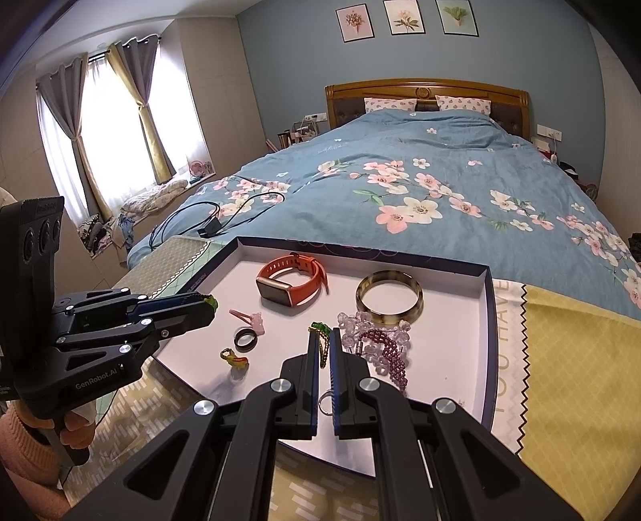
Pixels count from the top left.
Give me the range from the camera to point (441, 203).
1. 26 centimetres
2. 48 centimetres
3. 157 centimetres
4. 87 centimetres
2.
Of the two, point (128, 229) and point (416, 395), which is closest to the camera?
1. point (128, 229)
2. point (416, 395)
2.
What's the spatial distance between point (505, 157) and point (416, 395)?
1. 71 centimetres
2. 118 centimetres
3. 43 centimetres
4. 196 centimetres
2.
